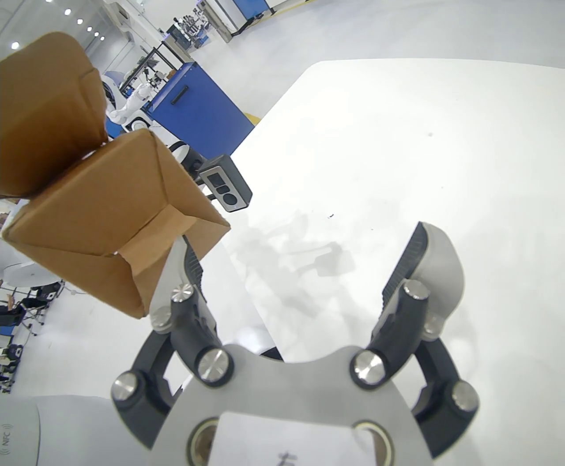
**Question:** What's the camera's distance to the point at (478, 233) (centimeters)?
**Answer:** 24.6 cm.

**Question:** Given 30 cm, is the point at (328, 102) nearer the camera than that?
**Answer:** No.

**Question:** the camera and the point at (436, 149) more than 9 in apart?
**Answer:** Yes.

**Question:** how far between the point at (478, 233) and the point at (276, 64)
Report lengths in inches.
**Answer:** 133.0 in.

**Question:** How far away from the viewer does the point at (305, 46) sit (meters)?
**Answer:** 2.587 m.

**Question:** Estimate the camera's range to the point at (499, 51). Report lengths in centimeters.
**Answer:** 107.0 cm.

